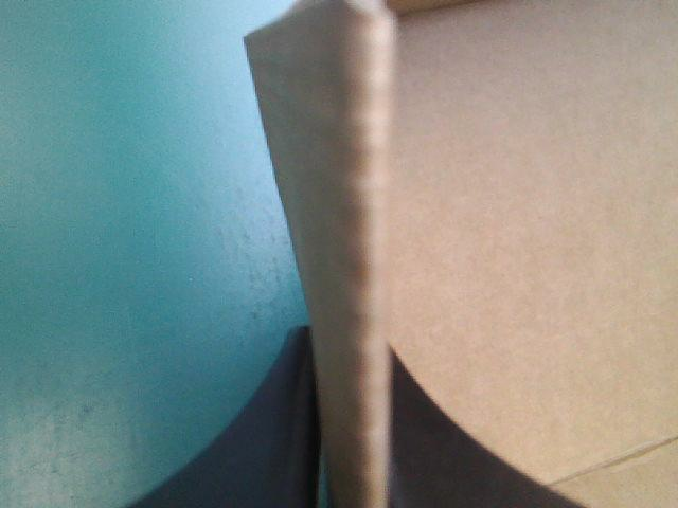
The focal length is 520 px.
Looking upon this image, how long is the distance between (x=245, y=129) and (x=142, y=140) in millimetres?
69

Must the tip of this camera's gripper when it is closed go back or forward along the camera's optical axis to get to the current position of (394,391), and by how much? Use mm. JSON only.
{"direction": "back", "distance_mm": 33}

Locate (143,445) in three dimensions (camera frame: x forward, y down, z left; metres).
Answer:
(0.316, 0.130, 0.114)

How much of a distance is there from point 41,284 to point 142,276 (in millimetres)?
60

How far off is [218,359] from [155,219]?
10.0 cm

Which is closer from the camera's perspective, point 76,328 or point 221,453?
point 221,453

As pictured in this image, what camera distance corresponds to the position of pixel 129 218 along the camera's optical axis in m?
0.342

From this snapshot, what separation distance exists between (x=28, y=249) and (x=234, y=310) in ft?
0.440

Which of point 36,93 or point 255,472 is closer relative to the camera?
point 255,472

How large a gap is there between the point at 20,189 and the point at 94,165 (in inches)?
1.85

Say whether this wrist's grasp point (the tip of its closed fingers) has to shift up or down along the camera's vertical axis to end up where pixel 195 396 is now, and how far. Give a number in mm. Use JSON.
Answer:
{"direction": "down", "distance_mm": 72}

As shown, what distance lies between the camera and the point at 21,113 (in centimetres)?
34.9

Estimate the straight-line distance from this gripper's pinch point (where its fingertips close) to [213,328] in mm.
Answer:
229

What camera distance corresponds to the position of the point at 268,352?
1.089 feet

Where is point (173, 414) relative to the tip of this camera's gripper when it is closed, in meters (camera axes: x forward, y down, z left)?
(0.201, 0.082, 0.100)

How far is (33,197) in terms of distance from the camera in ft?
1.112

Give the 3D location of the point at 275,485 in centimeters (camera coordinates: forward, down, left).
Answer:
(6.2, 3.0, 0.7)

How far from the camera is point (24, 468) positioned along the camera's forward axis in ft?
1.009

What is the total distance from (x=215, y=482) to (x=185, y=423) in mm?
282

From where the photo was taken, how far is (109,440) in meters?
0.315

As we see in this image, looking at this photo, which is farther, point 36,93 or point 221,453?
point 36,93

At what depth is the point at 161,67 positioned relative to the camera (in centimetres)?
36.7

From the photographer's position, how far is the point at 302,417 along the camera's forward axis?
80 millimetres

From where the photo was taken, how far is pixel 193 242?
0.342 metres

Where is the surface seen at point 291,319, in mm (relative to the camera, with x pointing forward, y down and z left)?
(338, 59, 28)
